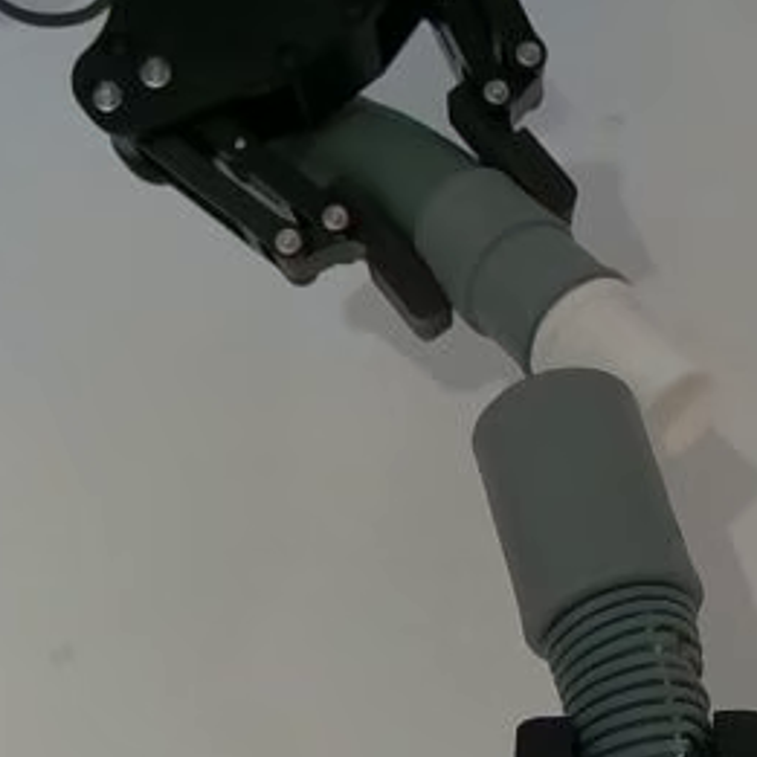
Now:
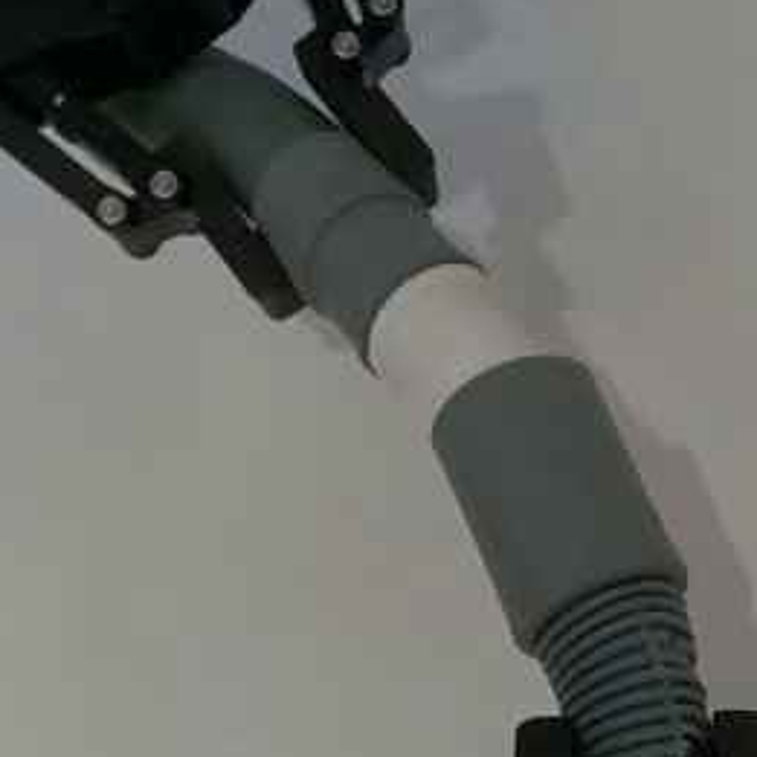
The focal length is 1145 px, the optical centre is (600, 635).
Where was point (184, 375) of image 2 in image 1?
[285, 460]
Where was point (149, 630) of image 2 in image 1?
[249, 702]
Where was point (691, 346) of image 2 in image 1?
out of view
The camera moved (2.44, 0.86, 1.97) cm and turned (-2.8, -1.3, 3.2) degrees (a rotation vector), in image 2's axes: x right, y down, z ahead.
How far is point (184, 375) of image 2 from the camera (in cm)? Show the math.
Same point in image 1: (285, 460)
Lens distortion: small
Corrected for the turn = (285, 460) rotated by (2.8, 1.3, -3.2) degrees = (299, 421)
Shift in x = 299 - 184 = 115 px
Pixels from centre = 299 - 600 = -301 px
Depth = (focal length * move right - pixels from centre * move ahead) / shift = (1145 * 2.44 - (-301) * 1.97) / 115 = (2793.8 - (-592.97)) / 115 = 3386.77 / 115 = 29.5 cm
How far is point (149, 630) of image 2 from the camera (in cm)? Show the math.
Same point in image 1: (249, 702)
Lens distortion: small
Corrected for the turn = (249, 702) rotated by (2.8, 1.3, -3.2) degrees = (281, 664)
Shift in x = 281 - 149 = 132 px
Pixels from centre = 281 - 600 = -319 px
Depth = (focal length * move right - pixels from centre * move ahead) / shift = (1145 * 2.44 - (-319) * 1.97) / 132 = (2793.8 - (-628.43)) / 132 = 3422.23 / 132 = 25.9 cm
